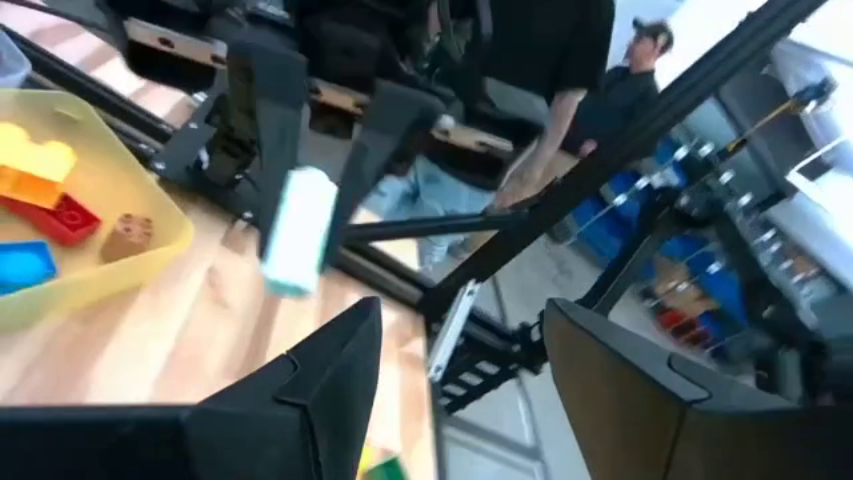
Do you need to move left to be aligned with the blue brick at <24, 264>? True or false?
True.
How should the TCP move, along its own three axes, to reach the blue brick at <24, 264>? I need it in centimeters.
Left: 28.9 centimeters, then down: 5.8 centimeters, then forward: 17.4 centimeters.
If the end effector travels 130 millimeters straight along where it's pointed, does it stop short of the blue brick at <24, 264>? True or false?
True.
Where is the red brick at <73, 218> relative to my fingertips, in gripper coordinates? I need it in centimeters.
Left: 32.5 centimeters, then down: 5.2 centimeters, then forward: 26.5 centimeters.
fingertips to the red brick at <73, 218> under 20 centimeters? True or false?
False.
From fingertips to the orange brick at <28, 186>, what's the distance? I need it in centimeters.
41.2 centimeters.
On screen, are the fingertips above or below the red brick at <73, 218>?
Below.
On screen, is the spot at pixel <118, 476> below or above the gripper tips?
Below.
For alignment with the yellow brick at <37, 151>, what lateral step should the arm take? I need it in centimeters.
Left: 33.3 centimeters.
